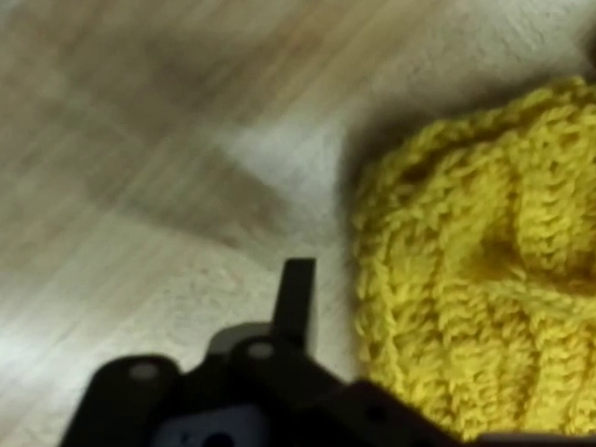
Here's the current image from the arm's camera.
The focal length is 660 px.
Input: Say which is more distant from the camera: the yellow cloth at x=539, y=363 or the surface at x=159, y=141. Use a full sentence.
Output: Between the yellow cloth at x=539, y=363 and the surface at x=159, y=141, the object deeper in the scene is the yellow cloth at x=539, y=363.
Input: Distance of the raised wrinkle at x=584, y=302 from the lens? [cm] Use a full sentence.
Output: The photo places the raised wrinkle at x=584, y=302 at a depth of 17.2 cm.
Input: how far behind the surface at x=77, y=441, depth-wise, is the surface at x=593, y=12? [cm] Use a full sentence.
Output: The surface at x=593, y=12 is farther from the camera than the surface at x=77, y=441 by 6.4 cm.
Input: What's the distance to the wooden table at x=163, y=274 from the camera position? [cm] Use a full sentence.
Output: By my estimate, the wooden table at x=163, y=274 is 16.6 cm from the camera.
